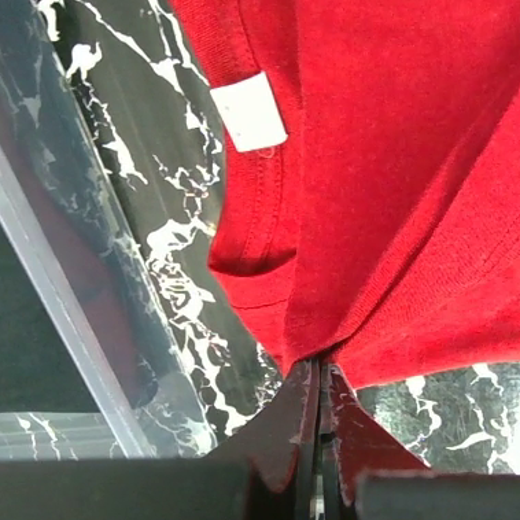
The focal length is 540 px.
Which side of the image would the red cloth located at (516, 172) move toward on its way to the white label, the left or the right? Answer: left
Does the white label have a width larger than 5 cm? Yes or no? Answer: no
